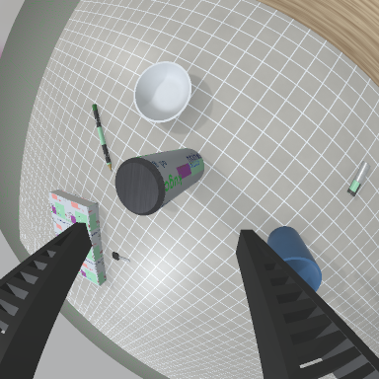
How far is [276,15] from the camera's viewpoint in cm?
18.3

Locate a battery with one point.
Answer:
(359, 179)

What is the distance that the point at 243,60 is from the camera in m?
0.222

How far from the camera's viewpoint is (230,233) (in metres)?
0.292

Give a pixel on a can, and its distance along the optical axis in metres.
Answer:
(157, 179), 0.157 metres

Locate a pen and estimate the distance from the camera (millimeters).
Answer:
(102, 136), 318 millimeters

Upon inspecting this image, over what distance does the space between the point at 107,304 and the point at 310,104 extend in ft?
2.153

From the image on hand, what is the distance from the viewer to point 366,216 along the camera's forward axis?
211 mm

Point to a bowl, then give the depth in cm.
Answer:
(162, 91), 26.7 cm

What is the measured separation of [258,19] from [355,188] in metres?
0.269

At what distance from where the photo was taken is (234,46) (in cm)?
21.9

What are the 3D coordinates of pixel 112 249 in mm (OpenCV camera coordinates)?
(-168, 129, 392)

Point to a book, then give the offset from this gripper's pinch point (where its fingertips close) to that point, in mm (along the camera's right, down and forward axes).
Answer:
(84,212), offset (-195, 25, 272)

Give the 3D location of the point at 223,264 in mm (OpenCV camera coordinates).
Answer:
(57, 126, 310)

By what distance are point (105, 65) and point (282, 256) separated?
40.2 centimetres

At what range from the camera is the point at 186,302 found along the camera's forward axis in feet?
1.191

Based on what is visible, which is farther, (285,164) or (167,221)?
(167,221)

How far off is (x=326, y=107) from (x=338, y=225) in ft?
0.555

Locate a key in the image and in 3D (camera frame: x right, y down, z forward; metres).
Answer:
(118, 256), at (-0.151, 0.145, 0.387)

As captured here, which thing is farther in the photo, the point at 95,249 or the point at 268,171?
the point at 95,249

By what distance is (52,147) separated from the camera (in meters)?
0.386

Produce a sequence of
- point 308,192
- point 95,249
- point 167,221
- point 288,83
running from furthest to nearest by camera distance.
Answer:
point 95,249, point 167,221, point 308,192, point 288,83

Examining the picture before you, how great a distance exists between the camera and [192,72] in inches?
9.80
